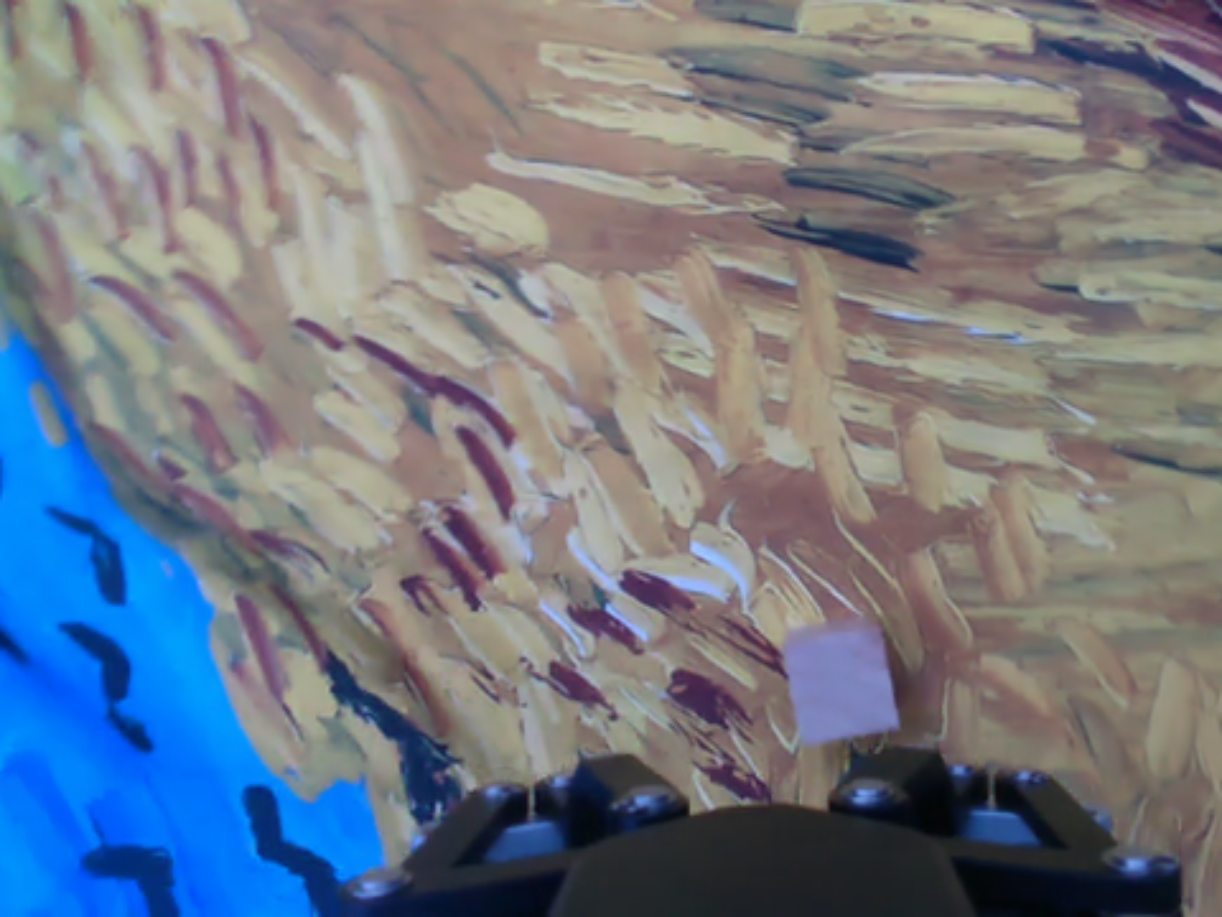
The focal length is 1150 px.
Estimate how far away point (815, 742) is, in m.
0.34
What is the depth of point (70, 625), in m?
0.37
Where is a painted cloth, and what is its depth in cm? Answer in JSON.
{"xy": [1027, 383], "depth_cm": 36.6}
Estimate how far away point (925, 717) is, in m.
0.37
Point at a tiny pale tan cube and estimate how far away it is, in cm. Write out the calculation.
Location: (838, 681)
Edges: (832, 623), (853, 738)
Size in the image = √((853 - 832)² + (738 - 623)²) = 117 px
Real size ≈ 3.4 cm
Depth = focal length · real size / size in the image = 1150 · 3.4 / 117 = 33.4 cm
